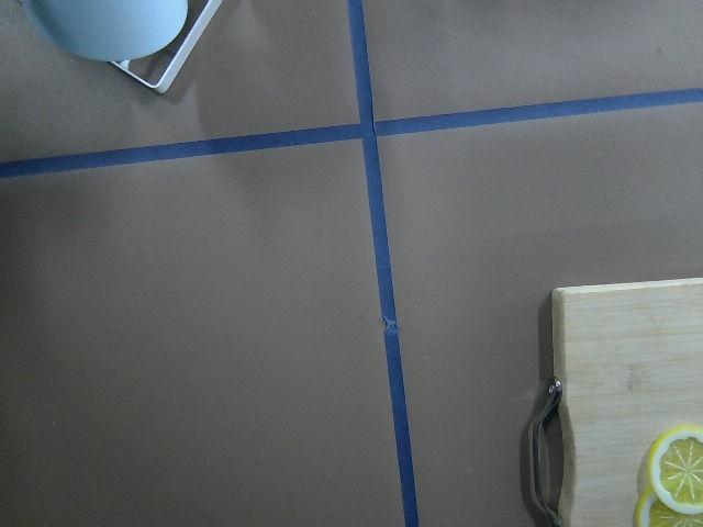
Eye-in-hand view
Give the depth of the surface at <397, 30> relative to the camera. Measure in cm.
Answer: Looks like 34.2 cm.
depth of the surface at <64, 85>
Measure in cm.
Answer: Estimated at 33.5 cm.
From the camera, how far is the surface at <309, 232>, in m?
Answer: I'd say 0.349 m.
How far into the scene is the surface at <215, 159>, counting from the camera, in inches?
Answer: Roughly 13.5 in from the viewpoint.
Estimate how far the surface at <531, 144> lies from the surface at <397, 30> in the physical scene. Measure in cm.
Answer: I'd say 11.9 cm.
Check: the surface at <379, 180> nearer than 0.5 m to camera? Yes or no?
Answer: Yes.
